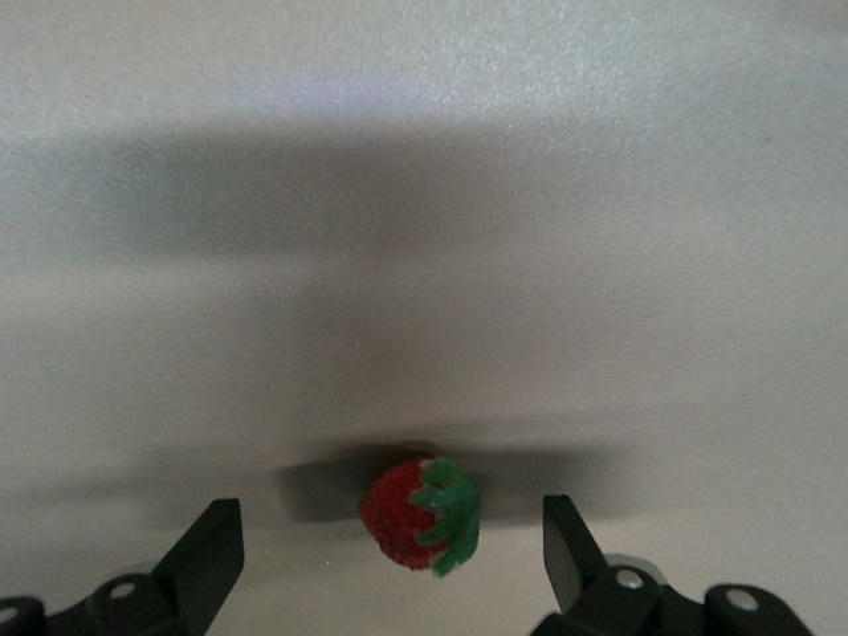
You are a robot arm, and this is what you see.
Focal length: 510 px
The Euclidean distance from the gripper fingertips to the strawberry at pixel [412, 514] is 23 mm.
